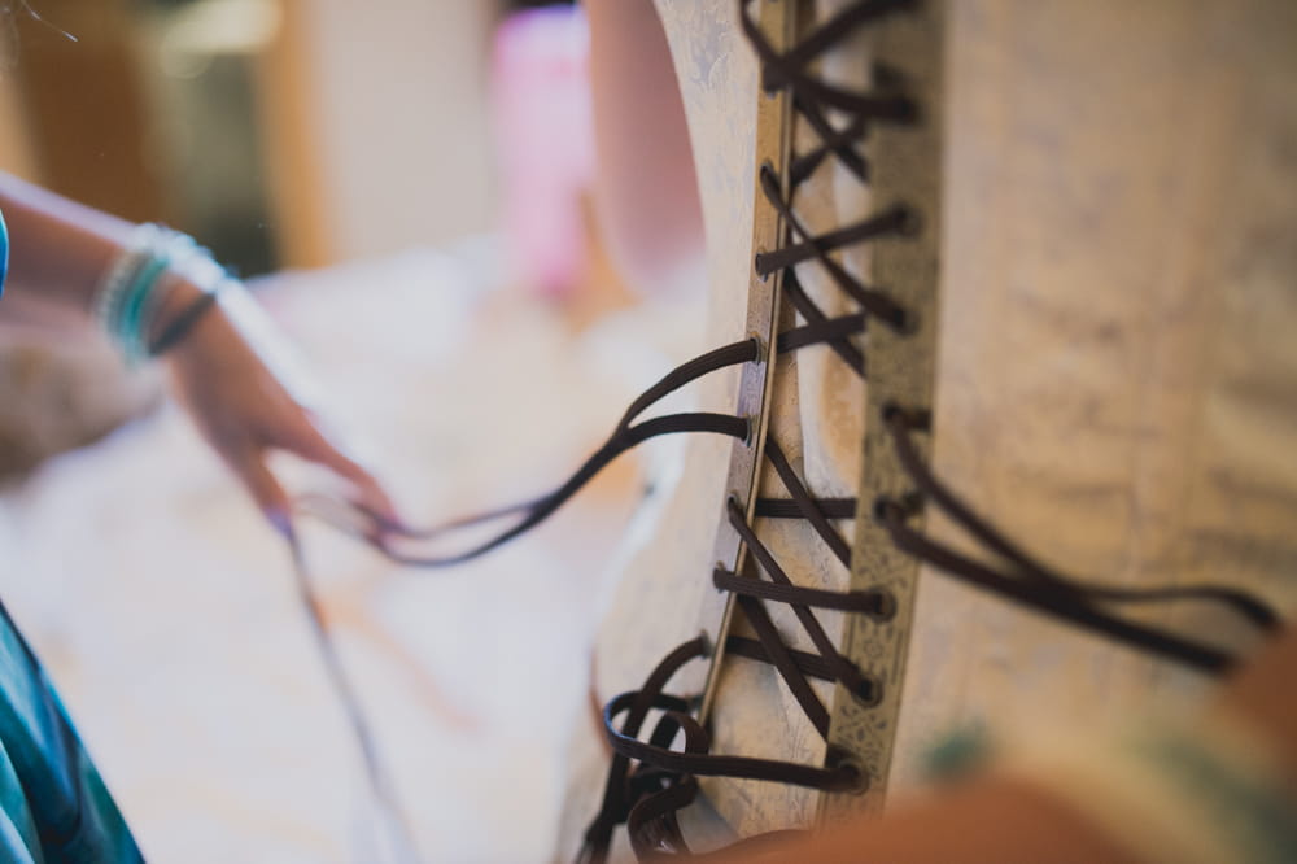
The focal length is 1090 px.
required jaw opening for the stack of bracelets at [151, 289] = 6.5 centimetres.
